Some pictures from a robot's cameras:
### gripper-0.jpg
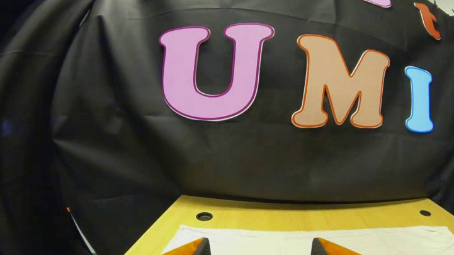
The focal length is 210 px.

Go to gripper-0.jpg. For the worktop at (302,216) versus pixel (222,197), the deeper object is pixel (222,197).
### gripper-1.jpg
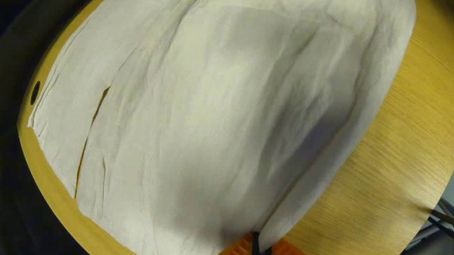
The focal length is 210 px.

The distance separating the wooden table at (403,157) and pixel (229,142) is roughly 0.13 m.
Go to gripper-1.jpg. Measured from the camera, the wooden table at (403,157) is 0.10 m away.
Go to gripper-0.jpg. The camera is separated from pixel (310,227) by 0.47 m.
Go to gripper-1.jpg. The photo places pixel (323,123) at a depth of 0.12 m.
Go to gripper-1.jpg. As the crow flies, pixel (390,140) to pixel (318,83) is 0.07 m.
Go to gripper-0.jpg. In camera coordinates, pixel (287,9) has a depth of 0.49 m.
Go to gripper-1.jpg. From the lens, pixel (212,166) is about 0.14 m away.
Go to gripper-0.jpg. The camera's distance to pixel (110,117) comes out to 0.61 m.
